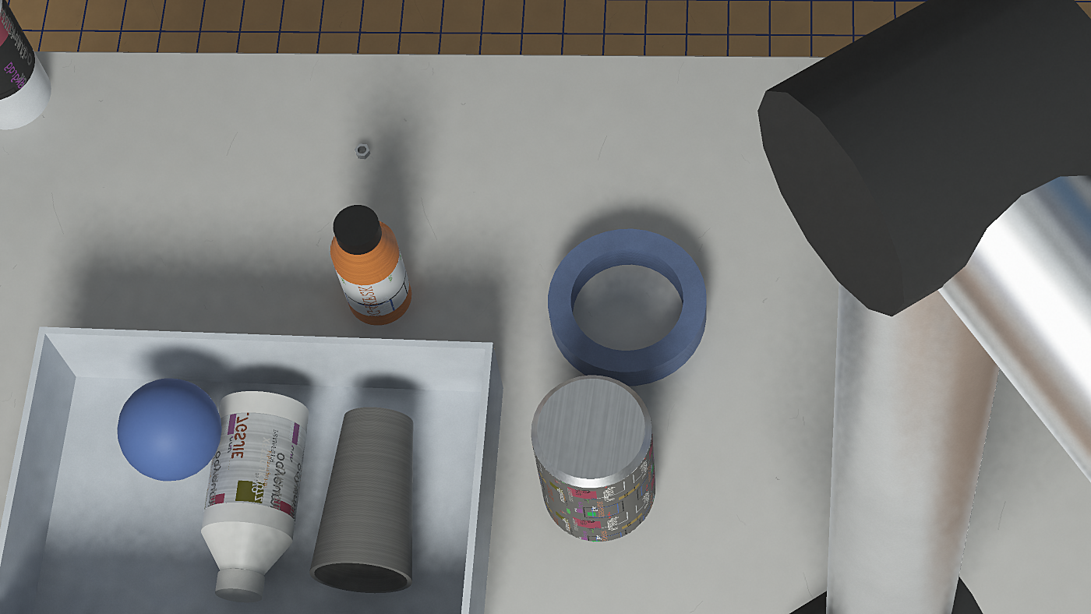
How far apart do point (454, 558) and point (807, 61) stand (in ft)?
1.463

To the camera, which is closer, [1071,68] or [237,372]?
[1071,68]

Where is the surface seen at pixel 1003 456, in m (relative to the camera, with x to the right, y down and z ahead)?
(0.299, 0.098, 1.309)

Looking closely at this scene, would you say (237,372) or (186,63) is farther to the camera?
(186,63)

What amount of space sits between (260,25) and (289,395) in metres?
1.018

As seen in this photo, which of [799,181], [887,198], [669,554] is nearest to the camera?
[887,198]

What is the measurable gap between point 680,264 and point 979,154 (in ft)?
2.441

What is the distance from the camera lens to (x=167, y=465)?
1.259 metres

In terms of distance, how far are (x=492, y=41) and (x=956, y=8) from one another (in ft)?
5.402

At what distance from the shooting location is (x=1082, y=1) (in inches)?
87.69

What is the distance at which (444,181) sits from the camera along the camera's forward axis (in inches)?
56.15

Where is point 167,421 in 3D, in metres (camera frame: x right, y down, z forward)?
(-0.237, 0.071, 1.253)

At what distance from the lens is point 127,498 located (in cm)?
133.6

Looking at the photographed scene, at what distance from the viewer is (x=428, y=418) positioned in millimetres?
1346

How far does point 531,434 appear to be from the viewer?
122.4cm

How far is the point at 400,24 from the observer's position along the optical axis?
89.69 inches

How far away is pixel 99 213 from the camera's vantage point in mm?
1435
